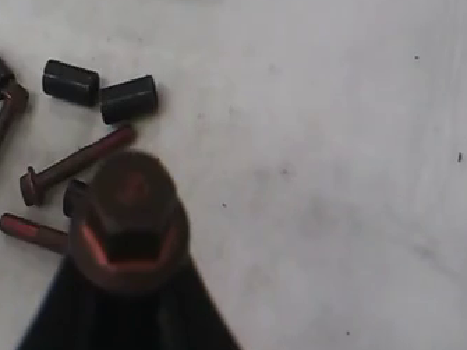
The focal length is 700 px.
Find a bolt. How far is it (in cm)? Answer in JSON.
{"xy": [35, 183], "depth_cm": 39.0}
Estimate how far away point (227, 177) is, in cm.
37.9
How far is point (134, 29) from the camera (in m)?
0.427
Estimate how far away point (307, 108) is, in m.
0.383
